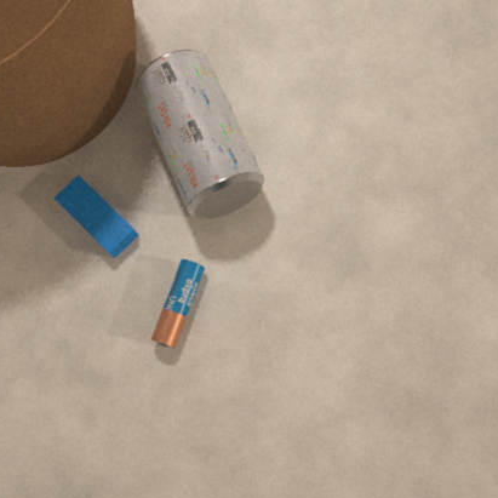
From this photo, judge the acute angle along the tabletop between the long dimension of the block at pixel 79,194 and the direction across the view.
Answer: 45°
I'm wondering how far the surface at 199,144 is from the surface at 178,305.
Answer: 4.9 inches
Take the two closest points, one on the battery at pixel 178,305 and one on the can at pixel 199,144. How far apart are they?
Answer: 1.4 inches
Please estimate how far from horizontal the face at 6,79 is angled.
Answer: 89°
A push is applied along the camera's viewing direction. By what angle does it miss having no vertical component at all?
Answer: 75°
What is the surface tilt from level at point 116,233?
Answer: 1°
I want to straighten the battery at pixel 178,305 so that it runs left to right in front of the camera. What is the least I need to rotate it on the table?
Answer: 71°
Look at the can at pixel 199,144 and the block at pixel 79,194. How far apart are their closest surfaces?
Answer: 1.9 inches
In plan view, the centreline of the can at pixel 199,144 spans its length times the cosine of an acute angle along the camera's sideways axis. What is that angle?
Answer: 67°
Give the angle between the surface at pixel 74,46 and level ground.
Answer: 87°
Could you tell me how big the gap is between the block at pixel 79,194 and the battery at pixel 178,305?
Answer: 1.8 inches
